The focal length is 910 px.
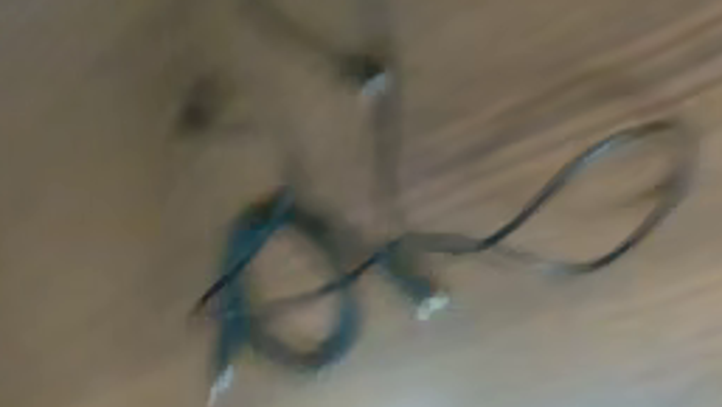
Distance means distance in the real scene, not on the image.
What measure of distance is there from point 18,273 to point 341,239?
297 mm

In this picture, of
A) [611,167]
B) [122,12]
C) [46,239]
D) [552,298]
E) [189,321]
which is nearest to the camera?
[611,167]

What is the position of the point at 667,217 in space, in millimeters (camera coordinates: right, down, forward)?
(121, 5, 352)

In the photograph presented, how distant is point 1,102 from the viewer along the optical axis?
0.60 m

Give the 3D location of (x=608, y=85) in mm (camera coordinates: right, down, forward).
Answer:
(97, -46, 350)

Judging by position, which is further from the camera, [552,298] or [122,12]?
[122,12]

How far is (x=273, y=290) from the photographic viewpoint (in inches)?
19.61

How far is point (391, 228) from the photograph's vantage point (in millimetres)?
437

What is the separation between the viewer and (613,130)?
1.163 feet

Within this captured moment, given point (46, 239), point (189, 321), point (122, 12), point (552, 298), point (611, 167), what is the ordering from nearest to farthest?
point (611, 167) < point (552, 298) < point (122, 12) < point (189, 321) < point (46, 239)

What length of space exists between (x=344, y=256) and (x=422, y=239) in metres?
0.05

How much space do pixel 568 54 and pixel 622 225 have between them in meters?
0.07

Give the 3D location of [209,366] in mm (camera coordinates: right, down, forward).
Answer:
(-88, 95, 551)

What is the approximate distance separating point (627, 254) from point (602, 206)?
22 mm

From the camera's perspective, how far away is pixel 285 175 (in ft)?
1.53

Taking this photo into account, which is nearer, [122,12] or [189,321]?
[122,12]

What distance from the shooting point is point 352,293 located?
1.524ft

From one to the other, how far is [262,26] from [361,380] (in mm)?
187

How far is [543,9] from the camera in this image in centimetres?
35.6

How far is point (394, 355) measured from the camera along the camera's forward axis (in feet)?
1.51

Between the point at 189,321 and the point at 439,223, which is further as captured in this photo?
the point at 189,321

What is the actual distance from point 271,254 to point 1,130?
23.4 centimetres

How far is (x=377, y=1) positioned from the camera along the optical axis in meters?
0.40
